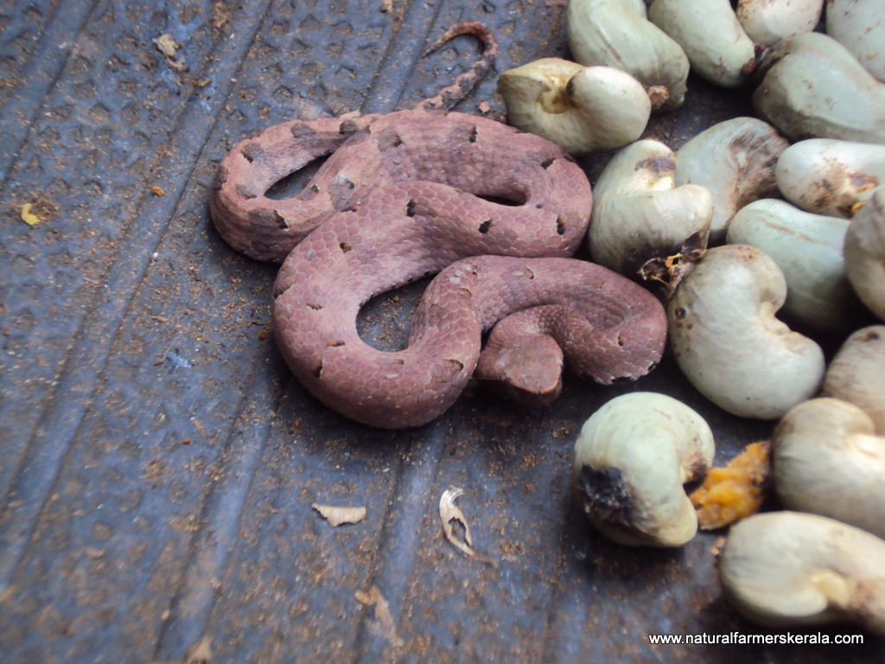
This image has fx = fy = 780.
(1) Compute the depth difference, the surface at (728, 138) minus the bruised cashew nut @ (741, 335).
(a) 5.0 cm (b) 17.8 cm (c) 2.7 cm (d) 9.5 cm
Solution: c
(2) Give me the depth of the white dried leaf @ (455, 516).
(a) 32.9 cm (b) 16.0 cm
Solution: b
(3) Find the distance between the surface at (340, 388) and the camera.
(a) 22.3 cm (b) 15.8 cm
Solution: b
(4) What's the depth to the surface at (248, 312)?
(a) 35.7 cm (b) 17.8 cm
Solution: b
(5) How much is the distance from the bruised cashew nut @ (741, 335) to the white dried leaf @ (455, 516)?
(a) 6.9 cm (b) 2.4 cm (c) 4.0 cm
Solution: a
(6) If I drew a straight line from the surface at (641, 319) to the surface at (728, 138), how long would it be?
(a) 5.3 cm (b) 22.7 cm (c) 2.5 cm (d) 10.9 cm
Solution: a
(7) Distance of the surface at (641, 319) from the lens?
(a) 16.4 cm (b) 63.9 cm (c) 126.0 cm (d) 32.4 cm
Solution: a
